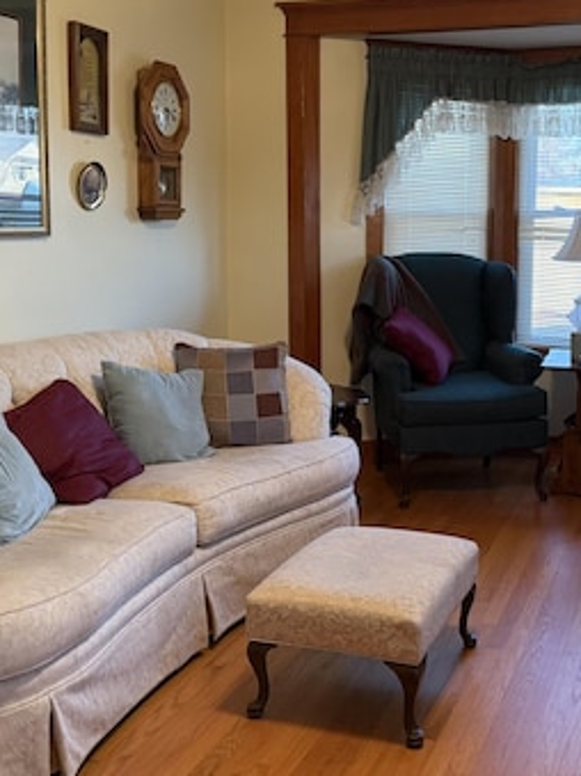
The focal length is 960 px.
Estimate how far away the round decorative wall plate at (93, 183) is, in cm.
374.0
